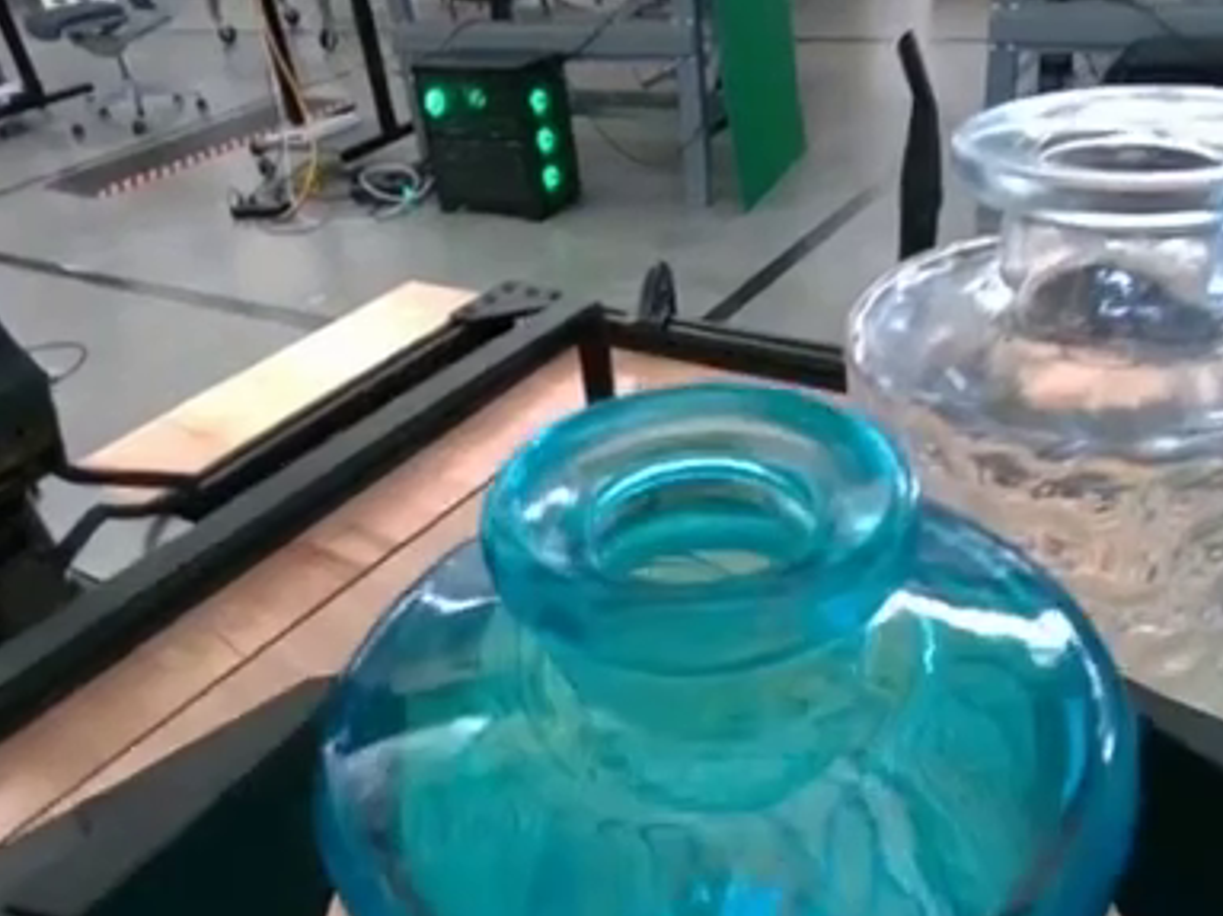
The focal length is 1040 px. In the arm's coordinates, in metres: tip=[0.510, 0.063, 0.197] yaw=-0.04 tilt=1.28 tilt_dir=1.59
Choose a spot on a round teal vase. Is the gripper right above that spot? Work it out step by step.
Round teal vase: pixel (723, 748)
Going straight down, the gripper lands at: (738, 723)
Gap right in the image ≈ -0.001 m
Gap up in the image ≈ -0.023 m
Image right, in the arm's axes = (cos(yaw), sin(yaw)) = (cos(-0.04), sin(-0.04)) = (0.999, -0.040)
Image up, in the arm's axes = (-sin(yaw), cos(yaw)) = (0.040, 0.999)
Move = gap right · image right + gap up · image up = -0.001 · (0.999, -0.040) + (-0.023) · (0.040, 0.999) = (-0.002, -0.023) m
New position = tip + move = (0.510, 0.063) + (-0.002, -0.023) = (0.508, 0.040) m
Length of the move = √((-0.002)² + (-0.023)²) = 0.023 m
Lined up (within 0.02 m)? 0.023 ≥ 0.02, so no
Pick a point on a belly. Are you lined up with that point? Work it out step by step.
Belly: pixel (372, 825)
Going straight down, the gripper lands at: (738, 723)
Gap right in the image ≈ -0.029 m
Gap up in the image ≈ -0.024 m
Image right, in the arm's axes = (cos(yaw), sin(yaw)) = (cos(-0.04), sin(-0.04)) = (0.999, -0.040)
Image up, in the arm's axes = (-sin(yaw), cos(yaw)) = (0.040, 0.999)
Move = gap right · image right + gap up · image up = -0.029 · (0.999, -0.040) + (-0.024) · (0.040, 0.999) = (-0.030, -0.023) m
New position = tip + move = (0.510, 0.063) + (-0.030, -0.023) = (0.480, 0.040) m
Length of the move = √((-0.030)² + (-0.023)²) = 0.038 m
Lined up (within 0.02 m)? 0.038 ≥ 0.02, so no
